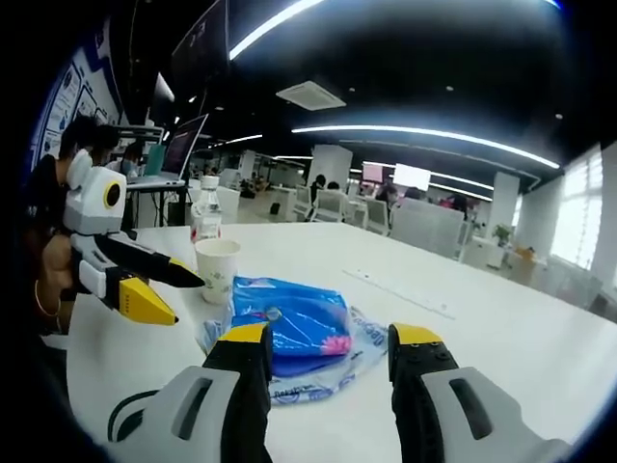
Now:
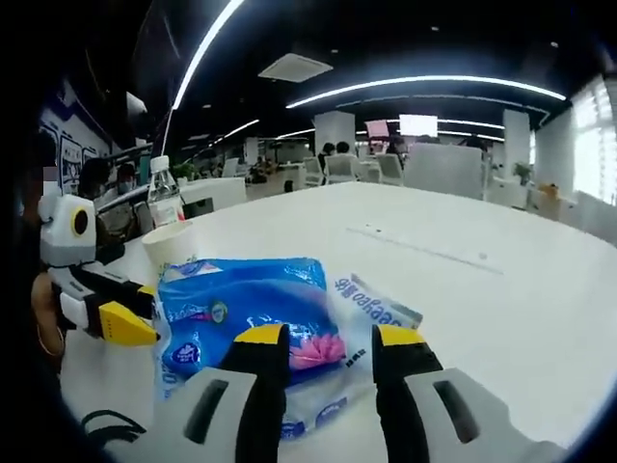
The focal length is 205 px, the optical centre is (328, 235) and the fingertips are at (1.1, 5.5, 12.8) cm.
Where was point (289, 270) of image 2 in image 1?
[325, 297]
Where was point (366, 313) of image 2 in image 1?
[363, 329]
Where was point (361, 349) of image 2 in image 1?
[360, 350]
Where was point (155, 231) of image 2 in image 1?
[203, 242]
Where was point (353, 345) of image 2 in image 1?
[355, 348]
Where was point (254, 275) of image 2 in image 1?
[299, 294]
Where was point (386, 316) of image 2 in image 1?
[376, 333]
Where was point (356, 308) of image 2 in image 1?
[356, 326]
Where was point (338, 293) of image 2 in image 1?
[350, 315]
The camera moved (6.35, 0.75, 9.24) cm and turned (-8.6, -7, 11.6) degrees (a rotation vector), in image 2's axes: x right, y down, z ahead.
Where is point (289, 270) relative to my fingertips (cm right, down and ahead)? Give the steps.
Match in image 1: (325, 297)
Lens distortion: small
Corrected for the turn = (325, 297) rotated by (8.6, 7, -11.6) degrees = (359, 262)
Parallax in x = 359 - 289 = 70 px
Pixels from centre = 359 - 328 = 31 px
Depth = (focal length × move right - pixels from centre × move ahead) / parallax = (205 × 6.35 - 31 × 9.24) / 70 = (1301.75 - 286.44) / 70 = 1015.31 / 70 = 14.5 cm
Right of the camera = (x - centre x) × depth / focal length = (289 - 328) × 14.5 / 205 = -2.8 cm
Down from the camera = (y - centre y) × depth / focal length = (270 - 235) × 14.5 / 205 = 2.5 cm
From the fingertips = (right, down, depth) - fingertips = (-2.8, 2.5, 14.5) - (1.1, 5.5, 12.8) = (-3.9, -3.0, 1.7) cm
Between the fingers? no
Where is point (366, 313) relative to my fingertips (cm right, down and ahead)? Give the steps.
Match in image 1: (363, 329)
Lens distortion: too large to triangulate
Depth by eye ≈ 15.9 cm
Right of the camera ≈ 3.2 cm
Down from the camera ≈ 6.4 cm
From the fingertips = (right, down, depth) - fingertips = (3.2, 6.4, 15.9) - (1.1, 5.5, 12.8) = (2.1, 0.9, 3.1) cm
Between the fingers? no
